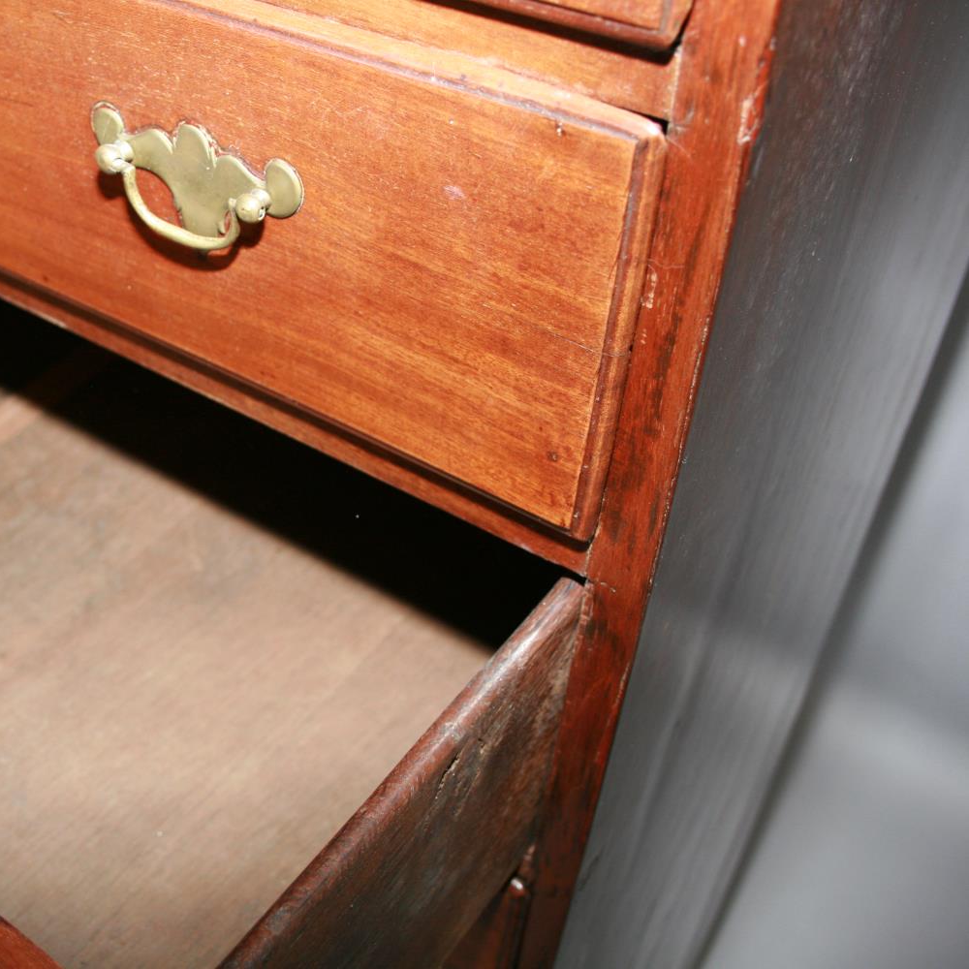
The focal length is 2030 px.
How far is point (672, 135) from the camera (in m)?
0.73
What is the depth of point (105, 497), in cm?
127.1
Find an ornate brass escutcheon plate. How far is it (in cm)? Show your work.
Location: (193, 180)
Opposite edges: (91, 130), (286, 217)
Size in the image = sqrt((286 - 91)**2 + (217 - 130)**2) = 214 px
Real size ~ 9.0 cm
Depth = focal length * real size / size in the image = 2030 * 9.0 / 214 = 85.4 cm
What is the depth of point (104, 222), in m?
0.91
